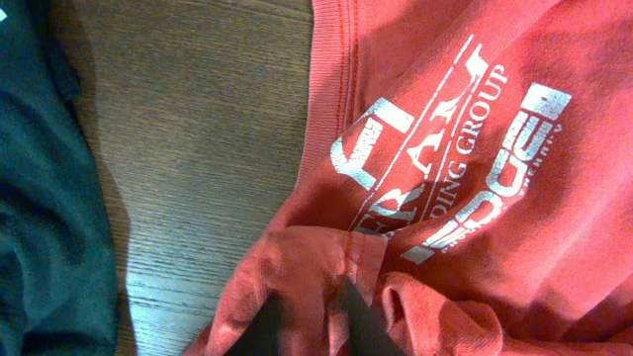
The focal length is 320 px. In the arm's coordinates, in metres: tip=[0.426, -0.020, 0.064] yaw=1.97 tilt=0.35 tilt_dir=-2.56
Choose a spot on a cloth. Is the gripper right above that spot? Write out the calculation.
Cloth: at (57, 277)
Spot straight below the gripper: (324, 227)
Gap right in the picture ≈ -0.134 m
Gap up in the picture ≈ -0.025 m
Picture right, in the arm's axes = (cos(yaw), sin(yaw)) = (cos(1.97), sin(1.97)) = (-0.389, 0.921)
Picture up, in the arm's axes = (-sin(yaw), cos(yaw)) = (-0.921, -0.389)
Move = gap right × picture right + gap up × picture up = -0.134 × (-0.389, 0.921) + (-0.025) × (-0.921, -0.389) = (0.075, -0.114) m
New position = tip + move = (0.426, -0.020) + (0.075, -0.114) = (0.501, -0.134) m
Distance to move = √(0.075² + (-0.114)²) = 0.136 m
Lined up (within 0.02 m)? 0.136 ≥ 0.02, so no
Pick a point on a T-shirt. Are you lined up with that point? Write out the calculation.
T-shirt: at (458, 206)
Spot straight below the gripper: (324, 227)
Gap right in the picture ≈ 0.058 m
Gap up in the picture ≈ 0.018 m
Picture right, in the arm's axes = (cos(yaw), sin(yaw)) = (cos(1.97), sin(1.97)) = (-0.389, 0.921)
Picture up, in the arm's axes = (-sin(yaw), cos(yaw)) = (-0.921, -0.389)
Move = gap right × picture right + gap up × picture up = 0.058 × (-0.389, 0.921) + 0.018 × (-0.921, -0.389) = (-0.039, 0.046) m
New position = tip + move = (0.426, -0.020) + (-0.039, 0.046) = (0.387, 0.026) m
Distance to move = √((-0.039)² + 0.046²) = 0.060 m
Lined up (within 0.02 m)? 0.060 ≥ 0.02, so no
